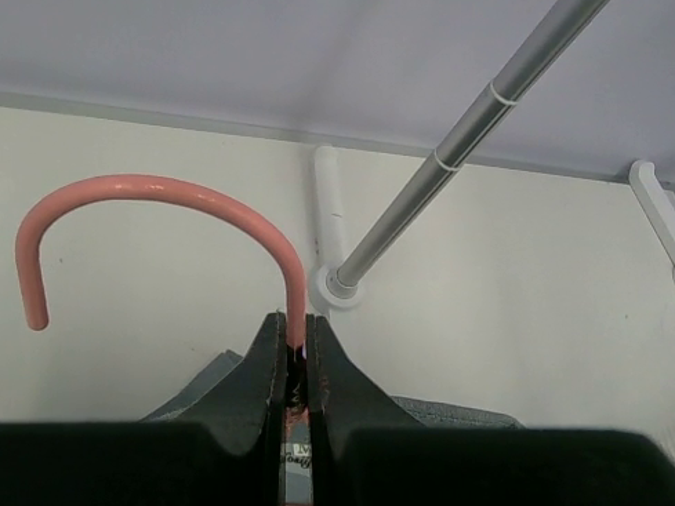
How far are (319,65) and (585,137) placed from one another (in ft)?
1.286

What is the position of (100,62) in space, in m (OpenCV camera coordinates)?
(-0.259, -0.208, 0.574)

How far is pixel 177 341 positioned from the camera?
52.3cm

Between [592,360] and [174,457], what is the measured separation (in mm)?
707

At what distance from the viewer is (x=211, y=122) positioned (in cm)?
66.1

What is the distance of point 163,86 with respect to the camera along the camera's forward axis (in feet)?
2.014

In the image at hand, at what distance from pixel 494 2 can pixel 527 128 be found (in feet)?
0.729

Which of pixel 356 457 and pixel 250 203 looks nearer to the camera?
pixel 356 457

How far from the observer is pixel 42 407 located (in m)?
0.460

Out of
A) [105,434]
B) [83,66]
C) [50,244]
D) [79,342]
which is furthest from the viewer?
[83,66]

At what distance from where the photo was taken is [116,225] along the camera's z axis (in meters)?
0.560

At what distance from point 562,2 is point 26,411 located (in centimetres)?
50.3

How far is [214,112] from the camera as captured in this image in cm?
65.7

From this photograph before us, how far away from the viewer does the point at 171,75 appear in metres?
0.600

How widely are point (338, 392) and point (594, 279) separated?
0.707 metres

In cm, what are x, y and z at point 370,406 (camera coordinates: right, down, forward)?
(0.5, 2.4, 8.6)

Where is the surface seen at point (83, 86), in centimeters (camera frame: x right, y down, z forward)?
(-29.2, -19.2, 60.2)

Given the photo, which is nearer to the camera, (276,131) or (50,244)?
(50,244)

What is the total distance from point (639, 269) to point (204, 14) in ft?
2.094

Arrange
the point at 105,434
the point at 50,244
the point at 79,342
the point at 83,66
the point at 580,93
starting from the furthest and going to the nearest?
the point at 580,93, the point at 83,66, the point at 50,244, the point at 79,342, the point at 105,434

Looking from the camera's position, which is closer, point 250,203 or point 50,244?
point 50,244

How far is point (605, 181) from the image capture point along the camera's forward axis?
2.729 ft

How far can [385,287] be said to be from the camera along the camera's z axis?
2.033ft
